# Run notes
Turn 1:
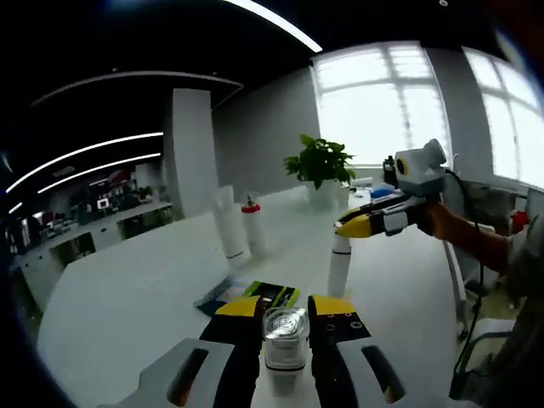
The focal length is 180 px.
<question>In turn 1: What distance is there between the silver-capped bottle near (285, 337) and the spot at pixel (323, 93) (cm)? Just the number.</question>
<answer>261</answer>
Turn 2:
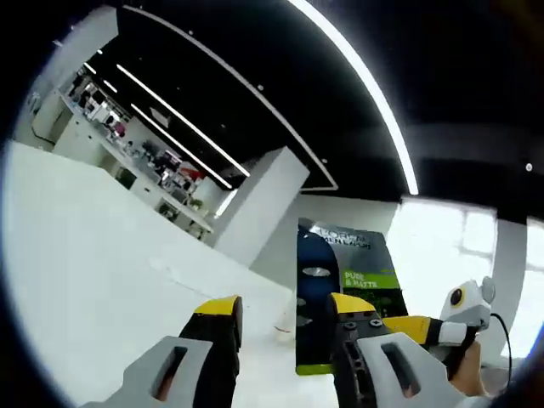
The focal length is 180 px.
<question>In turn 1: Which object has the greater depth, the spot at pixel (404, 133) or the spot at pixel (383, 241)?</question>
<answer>spot at pixel (404, 133)</answer>
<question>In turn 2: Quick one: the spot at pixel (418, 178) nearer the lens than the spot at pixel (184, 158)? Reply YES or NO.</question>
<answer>YES</answer>
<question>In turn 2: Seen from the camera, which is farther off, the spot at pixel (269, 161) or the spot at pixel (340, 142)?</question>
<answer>spot at pixel (269, 161)</answer>
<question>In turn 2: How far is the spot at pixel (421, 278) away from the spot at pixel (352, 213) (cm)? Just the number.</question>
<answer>161</answer>
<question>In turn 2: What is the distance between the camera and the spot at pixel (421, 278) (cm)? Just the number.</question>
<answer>161</answer>
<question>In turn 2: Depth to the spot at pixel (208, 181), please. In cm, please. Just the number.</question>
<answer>455</answer>
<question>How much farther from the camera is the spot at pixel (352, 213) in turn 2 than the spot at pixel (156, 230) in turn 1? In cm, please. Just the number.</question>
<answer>218</answer>
